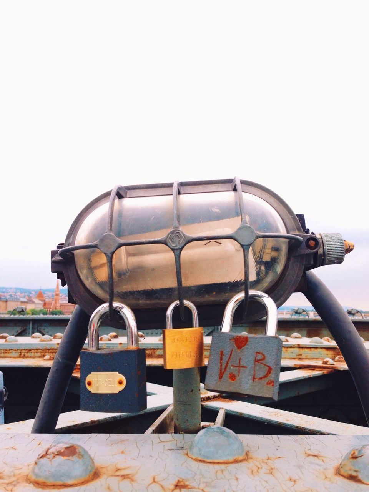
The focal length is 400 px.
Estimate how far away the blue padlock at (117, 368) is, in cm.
29.3
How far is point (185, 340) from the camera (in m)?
0.309
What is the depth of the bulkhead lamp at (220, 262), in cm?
33.3
